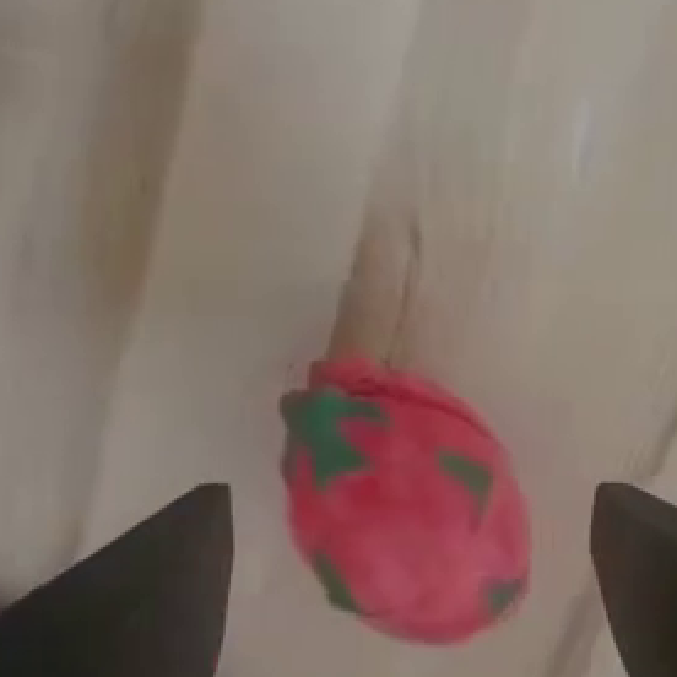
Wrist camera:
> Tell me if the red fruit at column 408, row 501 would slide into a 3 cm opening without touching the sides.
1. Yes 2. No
2
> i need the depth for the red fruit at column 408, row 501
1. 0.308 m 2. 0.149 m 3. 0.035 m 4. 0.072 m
2
